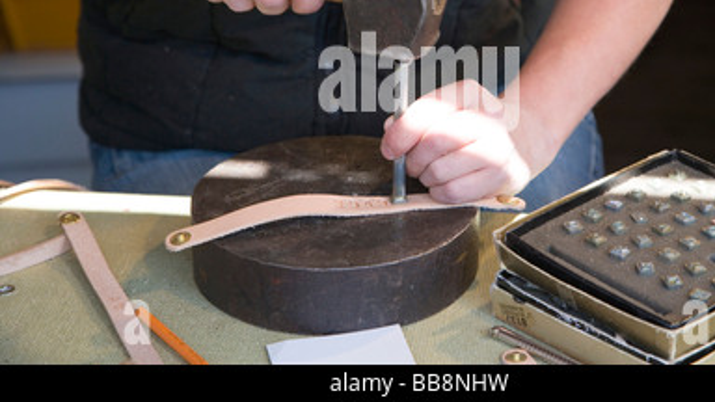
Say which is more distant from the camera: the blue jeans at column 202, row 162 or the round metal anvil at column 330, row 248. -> blue jeans
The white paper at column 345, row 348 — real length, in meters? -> 0.088
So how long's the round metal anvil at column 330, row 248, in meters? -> 0.186
